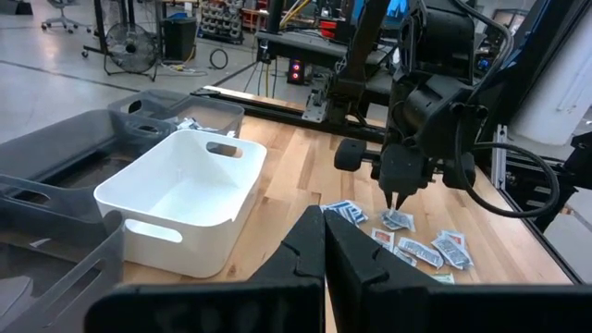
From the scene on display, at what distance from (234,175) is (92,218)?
0.211m

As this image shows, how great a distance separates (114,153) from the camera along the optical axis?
0.519m

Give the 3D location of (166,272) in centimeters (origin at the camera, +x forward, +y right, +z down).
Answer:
(33.7, -15.0, 11.6)

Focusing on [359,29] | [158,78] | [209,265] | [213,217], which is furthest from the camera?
[158,78]

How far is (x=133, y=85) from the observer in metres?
3.113

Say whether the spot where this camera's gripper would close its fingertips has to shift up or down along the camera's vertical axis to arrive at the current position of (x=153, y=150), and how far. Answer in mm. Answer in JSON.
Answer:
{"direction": "up", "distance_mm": 45}

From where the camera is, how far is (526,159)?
761 millimetres

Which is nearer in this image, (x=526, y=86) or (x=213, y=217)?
(x=213, y=217)

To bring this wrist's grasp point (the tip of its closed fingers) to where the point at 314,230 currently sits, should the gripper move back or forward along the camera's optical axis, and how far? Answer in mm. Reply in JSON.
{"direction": "back", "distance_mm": 24}

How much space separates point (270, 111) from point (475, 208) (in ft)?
1.811

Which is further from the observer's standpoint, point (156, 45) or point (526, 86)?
point (156, 45)

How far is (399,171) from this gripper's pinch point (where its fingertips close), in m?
0.265

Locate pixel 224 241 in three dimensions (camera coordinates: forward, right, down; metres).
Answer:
(0.326, -0.081, 0.079)

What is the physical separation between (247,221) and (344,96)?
44.7 centimetres

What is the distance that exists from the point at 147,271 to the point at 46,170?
0.735 feet

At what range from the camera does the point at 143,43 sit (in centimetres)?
346.1

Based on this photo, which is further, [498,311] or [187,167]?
[187,167]

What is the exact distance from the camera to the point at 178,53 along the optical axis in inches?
150.32

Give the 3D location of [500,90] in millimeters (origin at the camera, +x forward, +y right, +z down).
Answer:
(699, 477, -188)

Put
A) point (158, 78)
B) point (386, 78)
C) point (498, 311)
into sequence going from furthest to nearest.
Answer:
point (158, 78), point (386, 78), point (498, 311)

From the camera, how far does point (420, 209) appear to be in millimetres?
555

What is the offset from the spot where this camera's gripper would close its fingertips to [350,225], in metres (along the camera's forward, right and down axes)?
(-0.019, 0.005, -0.002)

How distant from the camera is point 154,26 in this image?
3.690 metres

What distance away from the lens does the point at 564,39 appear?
2.036 feet

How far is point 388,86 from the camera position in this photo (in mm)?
1133

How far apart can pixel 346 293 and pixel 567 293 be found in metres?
0.046

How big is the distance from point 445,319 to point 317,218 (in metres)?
0.060
